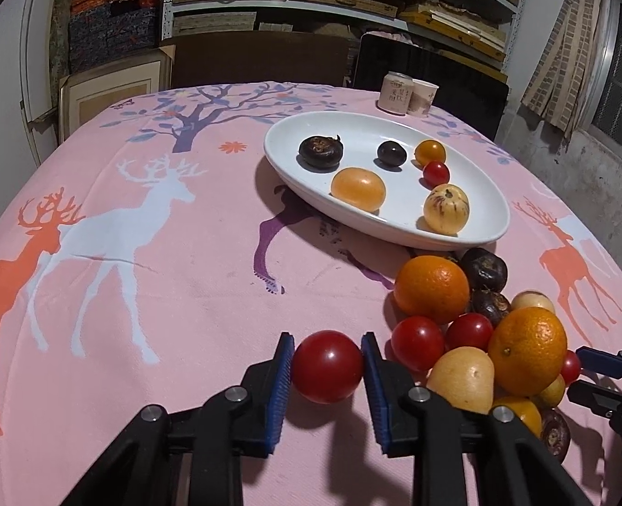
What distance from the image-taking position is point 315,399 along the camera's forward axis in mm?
105

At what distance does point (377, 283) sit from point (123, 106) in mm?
608

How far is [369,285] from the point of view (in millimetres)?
183

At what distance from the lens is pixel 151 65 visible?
92.2 centimetres

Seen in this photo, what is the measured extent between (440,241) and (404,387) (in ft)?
0.389

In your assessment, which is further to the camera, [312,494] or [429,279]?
[429,279]

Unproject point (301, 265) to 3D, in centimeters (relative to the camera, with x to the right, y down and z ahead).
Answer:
(-0.6, 0.8, 18.7)

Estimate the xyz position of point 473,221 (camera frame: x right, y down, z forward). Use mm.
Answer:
(160, -33, 246)

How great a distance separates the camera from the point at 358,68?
111.6 cm

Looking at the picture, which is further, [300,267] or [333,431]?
[300,267]

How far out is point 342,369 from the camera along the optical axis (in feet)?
0.337

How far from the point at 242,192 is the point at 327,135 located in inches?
5.81

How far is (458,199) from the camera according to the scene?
0.660ft

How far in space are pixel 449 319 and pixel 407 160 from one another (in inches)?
9.51

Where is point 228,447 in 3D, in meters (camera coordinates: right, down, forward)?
(-0.021, 0.047, 0.055)

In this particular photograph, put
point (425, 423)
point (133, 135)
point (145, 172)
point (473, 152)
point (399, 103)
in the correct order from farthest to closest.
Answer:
point (399, 103) > point (473, 152) > point (133, 135) > point (145, 172) > point (425, 423)

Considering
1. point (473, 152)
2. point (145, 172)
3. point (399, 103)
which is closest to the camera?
point (145, 172)

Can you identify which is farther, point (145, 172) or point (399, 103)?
point (399, 103)

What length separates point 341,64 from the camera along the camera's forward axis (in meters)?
1.164

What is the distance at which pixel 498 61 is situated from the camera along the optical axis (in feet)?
3.813

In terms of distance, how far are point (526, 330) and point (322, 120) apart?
315 mm

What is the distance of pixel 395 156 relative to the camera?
286 mm

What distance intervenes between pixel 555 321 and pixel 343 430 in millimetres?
120
